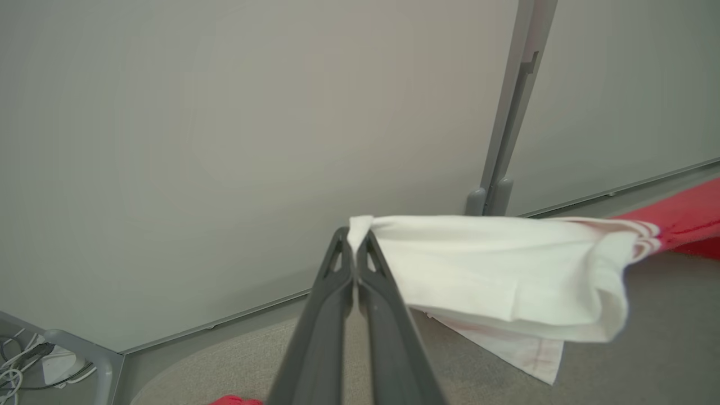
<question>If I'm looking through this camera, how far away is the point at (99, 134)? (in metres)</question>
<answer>about 0.279m</answer>
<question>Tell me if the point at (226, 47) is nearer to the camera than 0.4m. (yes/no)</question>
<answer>yes</answer>
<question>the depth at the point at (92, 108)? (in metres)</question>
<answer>about 0.265m</answer>
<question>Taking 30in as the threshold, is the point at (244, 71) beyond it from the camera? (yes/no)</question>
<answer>no</answer>
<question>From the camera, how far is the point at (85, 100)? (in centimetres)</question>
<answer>about 26.0cm</answer>
